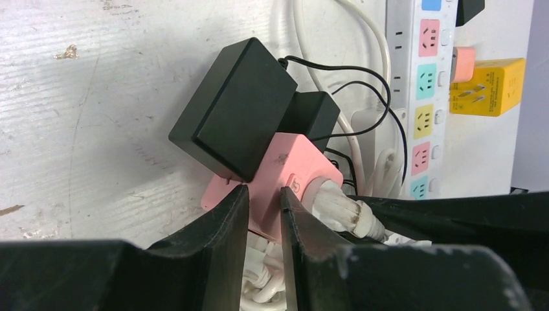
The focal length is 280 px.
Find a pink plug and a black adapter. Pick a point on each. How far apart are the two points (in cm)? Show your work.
Pink plug: at (294, 163), depth ~ 15.7 cm
Black adapter: at (223, 129), depth ~ 14.3 cm
Difference across the image ~ 4.1 cm
Depth difference = 15.7 - 14.3 = 1.4 cm
Distance = sqrt(difference across the image**2 + depth difference**2) = sqrt(4.1**2 + 1.4**2) = 4.3 cm
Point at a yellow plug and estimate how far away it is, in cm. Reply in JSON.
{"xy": [485, 96], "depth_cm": 34.8}
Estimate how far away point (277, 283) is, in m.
0.189
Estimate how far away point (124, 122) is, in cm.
17.5
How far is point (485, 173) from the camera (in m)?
0.502
